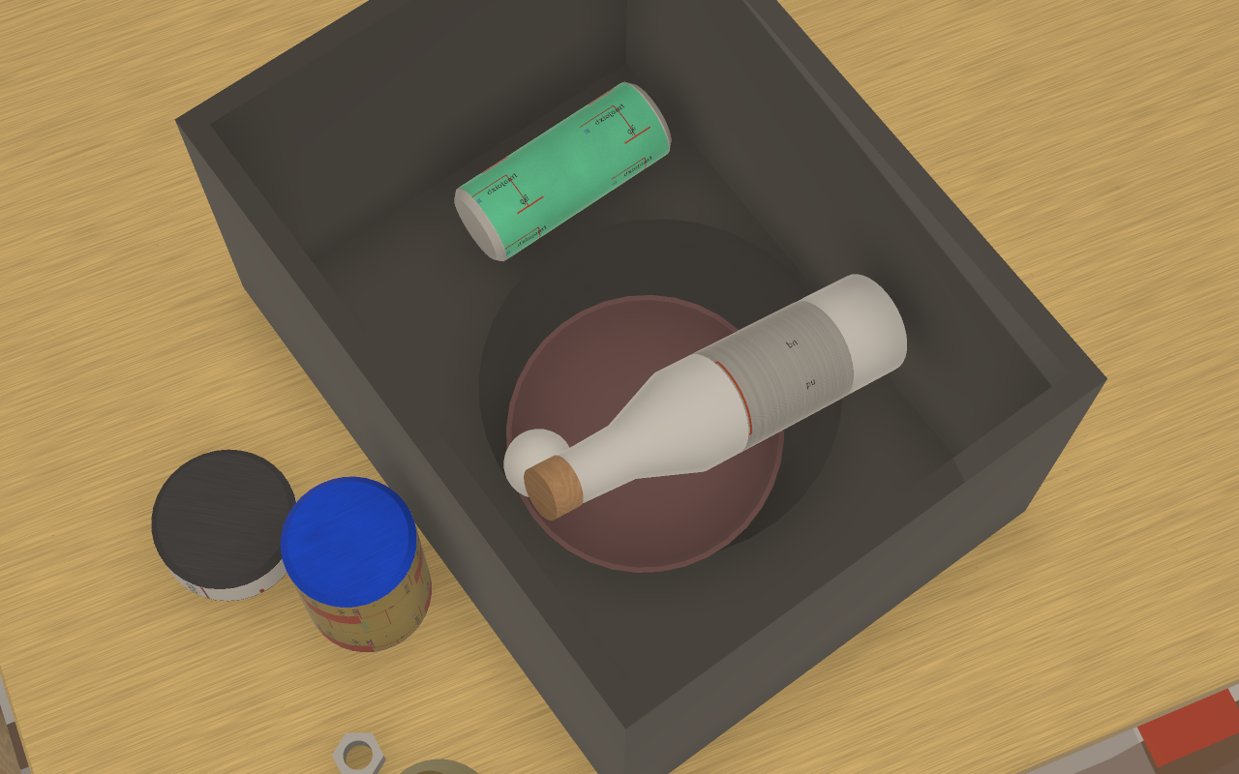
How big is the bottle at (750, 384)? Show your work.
Real span ≈ 23.6 cm
Edge pixels: (529, 498), (897, 310)
Span in pixels = √((897 − 529)² + (498 − 310)²) = 413 px
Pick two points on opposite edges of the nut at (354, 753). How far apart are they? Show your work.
Real span ≈ 2.7 cm
Edge pixels: (333, 753), (381, 753)
Span in pixels = 381 − 333 = 48 px
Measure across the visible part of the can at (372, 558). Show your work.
Real span ≈ 7.1 cm
Edge pixels: (295, 585), (420, 543)
Span in pixels = √((420 − 295)² + (585 − 543)²) = 132 px
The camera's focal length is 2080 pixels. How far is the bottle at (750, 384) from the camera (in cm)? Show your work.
Distance = focal length × real span / span in pixels = 2080 × 23.6 / 413 = 118.9 cm
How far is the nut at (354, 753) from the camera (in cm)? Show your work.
Distance = focal length × real span / span in pixels = 2080 × 2.7 / 48 = 117.0 cm
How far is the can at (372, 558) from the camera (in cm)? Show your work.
Distance = focal length × real span / span in pixels = 2080 × 7.1 / 132 = 111.9 cm
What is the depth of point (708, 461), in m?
1.111
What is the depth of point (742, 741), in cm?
119.6
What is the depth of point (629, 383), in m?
1.238
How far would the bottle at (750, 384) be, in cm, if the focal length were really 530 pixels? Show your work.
Distance = focal length × real span / span in pixels = 530 × 23.6 / 413 = 30.3 cm
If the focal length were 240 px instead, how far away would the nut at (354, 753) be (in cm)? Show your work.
Distance = focal length × real span / span in pixels = 240 × 2.7 / 48 = 13.5 cm
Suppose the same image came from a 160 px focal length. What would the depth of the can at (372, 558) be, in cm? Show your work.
Distance = focal length × real span / span in pixels = 160 × 7.1 / 132 = 8.6 cm
